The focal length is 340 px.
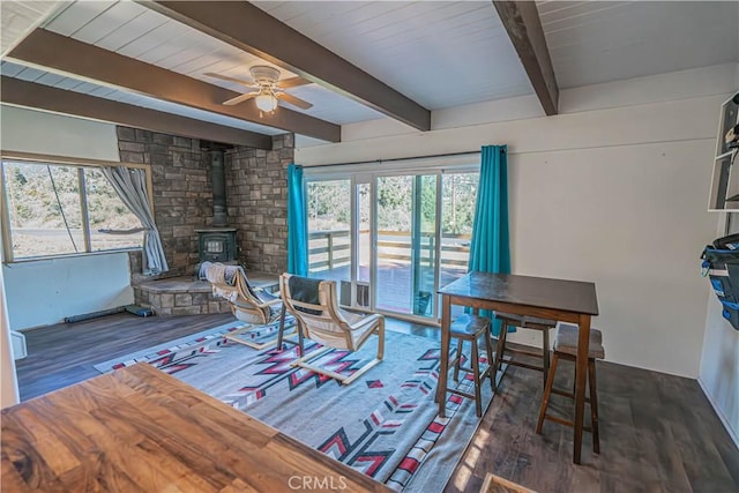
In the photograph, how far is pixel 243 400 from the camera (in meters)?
2.64

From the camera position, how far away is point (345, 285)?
514cm

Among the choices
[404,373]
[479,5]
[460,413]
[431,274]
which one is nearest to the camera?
[479,5]

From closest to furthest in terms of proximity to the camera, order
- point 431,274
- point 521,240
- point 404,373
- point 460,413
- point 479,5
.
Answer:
1. point 479,5
2. point 460,413
3. point 404,373
4. point 521,240
5. point 431,274

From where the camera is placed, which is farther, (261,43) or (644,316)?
(644,316)

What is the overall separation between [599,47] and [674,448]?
8.98 feet

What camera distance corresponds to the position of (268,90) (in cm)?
282

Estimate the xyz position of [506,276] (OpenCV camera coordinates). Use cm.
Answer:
(116, 26, 290)

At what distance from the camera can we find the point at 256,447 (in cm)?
92

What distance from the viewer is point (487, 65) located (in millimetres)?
2795

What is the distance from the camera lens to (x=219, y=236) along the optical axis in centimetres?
570

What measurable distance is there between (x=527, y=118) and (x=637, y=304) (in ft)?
6.79

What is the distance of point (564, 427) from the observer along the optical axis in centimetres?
231

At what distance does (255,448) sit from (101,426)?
50 centimetres

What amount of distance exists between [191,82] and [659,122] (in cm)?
415

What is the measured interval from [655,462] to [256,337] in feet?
11.6

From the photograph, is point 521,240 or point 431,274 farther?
point 431,274

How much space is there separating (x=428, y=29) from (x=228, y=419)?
2420 millimetres

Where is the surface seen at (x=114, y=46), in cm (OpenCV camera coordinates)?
(-188, -147, 252)

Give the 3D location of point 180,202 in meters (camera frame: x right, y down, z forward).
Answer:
(-3.11, -0.72, 5.62)

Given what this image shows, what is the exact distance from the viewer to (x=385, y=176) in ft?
14.9

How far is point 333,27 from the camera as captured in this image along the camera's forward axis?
7.14 feet

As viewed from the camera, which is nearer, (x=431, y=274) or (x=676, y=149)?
(x=676, y=149)
